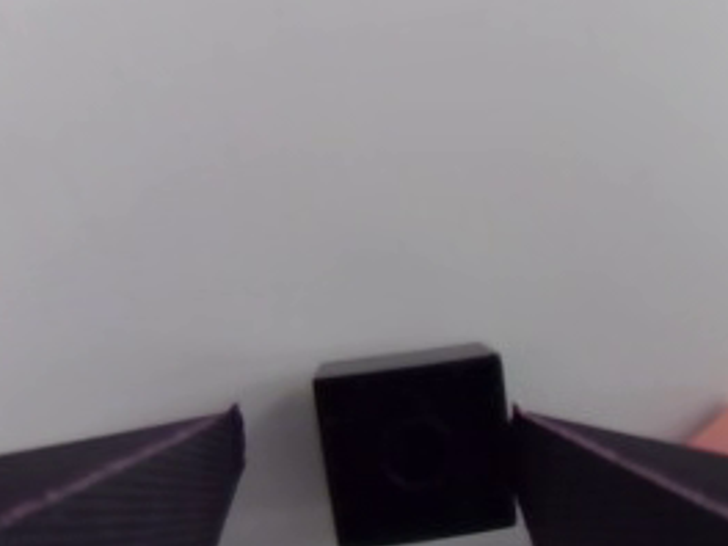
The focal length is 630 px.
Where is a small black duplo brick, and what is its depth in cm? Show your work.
Location: (412, 445)
Opposite edges: (324, 459), (510, 434)
Span in the image = sqrt((510 - 324)^2 + (459 - 434)^2) = 188 px
True span: about 3.2 cm
Depth = focal length * true span / span in the image = 630 * 3.2 / 188 = 10.7 cm
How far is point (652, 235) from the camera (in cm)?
12.4
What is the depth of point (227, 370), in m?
0.123
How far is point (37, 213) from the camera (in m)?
0.123
